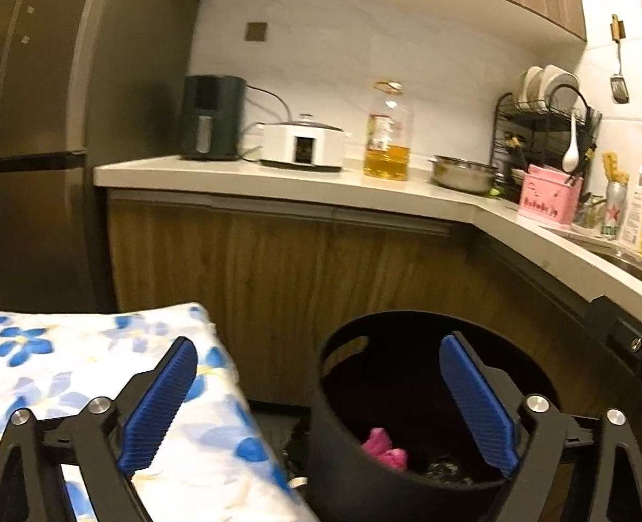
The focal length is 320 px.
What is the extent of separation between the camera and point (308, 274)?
2.583 ft

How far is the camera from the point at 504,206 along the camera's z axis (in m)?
0.83

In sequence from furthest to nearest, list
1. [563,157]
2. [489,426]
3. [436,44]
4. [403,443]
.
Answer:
[436,44], [563,157], [403,443], [489,426]

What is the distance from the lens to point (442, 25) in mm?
1011

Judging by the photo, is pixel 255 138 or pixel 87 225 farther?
pixel 255 138

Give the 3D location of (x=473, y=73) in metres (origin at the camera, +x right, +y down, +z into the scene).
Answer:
(0.652, -0.792, 1.081)

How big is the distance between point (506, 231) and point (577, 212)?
0.57 metres

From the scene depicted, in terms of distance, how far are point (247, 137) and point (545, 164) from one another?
3.571 feet

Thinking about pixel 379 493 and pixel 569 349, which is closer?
pixel 379 493

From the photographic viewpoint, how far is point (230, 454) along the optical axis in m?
0.23

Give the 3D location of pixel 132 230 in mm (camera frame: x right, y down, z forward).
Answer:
(-502, -79, 749)

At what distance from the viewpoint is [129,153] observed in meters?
0.82

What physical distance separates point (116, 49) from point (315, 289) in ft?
2.85

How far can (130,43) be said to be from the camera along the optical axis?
0.65 meters

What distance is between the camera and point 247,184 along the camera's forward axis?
69.6 cm

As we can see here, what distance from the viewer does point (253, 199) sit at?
28.47 inches

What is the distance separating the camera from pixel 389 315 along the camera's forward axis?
0.33 meters

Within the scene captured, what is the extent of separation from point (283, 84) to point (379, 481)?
4.180 ft

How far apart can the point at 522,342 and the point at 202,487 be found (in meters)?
0.55

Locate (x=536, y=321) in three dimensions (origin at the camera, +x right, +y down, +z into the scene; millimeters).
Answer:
(373, 108, 459)

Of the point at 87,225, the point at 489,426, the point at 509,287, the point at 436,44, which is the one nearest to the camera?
the point at 489,426

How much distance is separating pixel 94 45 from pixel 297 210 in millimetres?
693

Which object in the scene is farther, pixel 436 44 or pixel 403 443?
pixel 436 44
